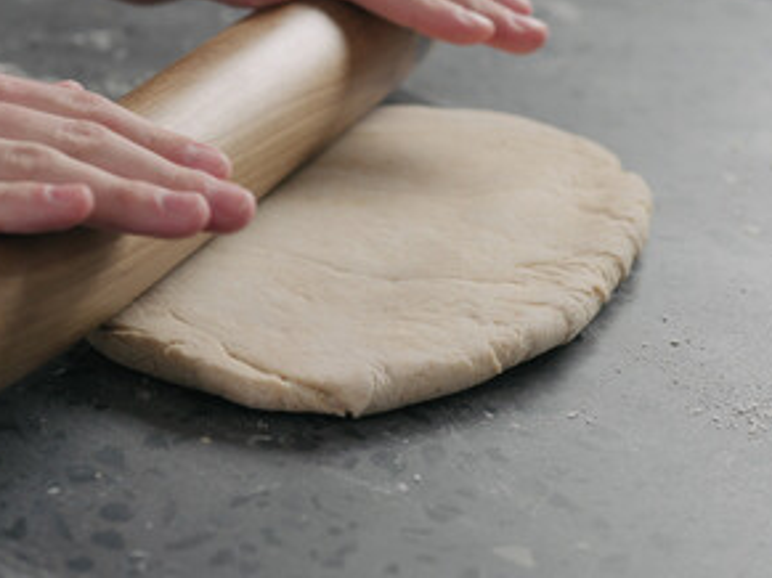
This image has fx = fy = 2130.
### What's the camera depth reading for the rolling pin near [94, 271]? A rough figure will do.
76 cm

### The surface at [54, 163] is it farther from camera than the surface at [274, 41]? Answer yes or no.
no

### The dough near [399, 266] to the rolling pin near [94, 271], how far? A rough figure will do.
14 cm

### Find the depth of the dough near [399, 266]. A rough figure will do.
83 cm

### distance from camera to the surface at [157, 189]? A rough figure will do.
73 cm

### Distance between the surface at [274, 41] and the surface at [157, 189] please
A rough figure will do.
19 cm

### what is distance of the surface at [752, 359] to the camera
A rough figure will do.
81 cm

